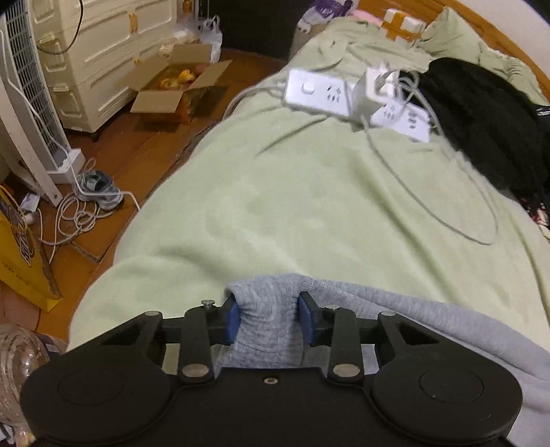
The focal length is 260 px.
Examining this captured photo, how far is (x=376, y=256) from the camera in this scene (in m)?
0.20

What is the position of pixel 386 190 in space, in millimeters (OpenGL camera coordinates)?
(115, 48, -236)

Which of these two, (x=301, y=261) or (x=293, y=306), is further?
(x=301, y=261)

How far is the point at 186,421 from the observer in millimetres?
43

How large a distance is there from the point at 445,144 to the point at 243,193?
36.1 centimetres

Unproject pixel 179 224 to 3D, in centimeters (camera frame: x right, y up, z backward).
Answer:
(-7.0, 1.1, -18.6)

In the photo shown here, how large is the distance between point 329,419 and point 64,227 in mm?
978

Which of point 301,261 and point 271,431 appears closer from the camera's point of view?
point 271,431

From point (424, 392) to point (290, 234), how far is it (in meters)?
0.16

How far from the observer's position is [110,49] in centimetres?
70.1

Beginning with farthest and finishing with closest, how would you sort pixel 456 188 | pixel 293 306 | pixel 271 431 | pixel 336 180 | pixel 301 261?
1. pixel 456 188
2. pixel 336 180
3. pixel 301 261
4. pixel 293 306
5. pixel 271 431

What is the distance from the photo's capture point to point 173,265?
0.17 m

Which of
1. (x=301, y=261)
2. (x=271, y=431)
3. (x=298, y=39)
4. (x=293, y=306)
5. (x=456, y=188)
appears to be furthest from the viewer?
(x=298, y=39)

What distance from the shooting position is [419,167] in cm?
27.4

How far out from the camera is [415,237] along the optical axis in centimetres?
21.4

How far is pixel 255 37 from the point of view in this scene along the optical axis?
133.4 centimetres

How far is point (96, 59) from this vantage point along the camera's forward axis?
0.67 metres

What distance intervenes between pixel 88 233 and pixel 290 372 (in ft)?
2.87

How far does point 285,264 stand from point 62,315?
779 millimetres

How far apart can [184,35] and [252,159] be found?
1.35 m

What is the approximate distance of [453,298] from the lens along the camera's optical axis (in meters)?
0.19

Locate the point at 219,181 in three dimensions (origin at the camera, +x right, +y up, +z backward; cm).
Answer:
(-4.5, 5.0, -21.5)

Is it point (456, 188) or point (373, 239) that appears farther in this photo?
point (456, 188)
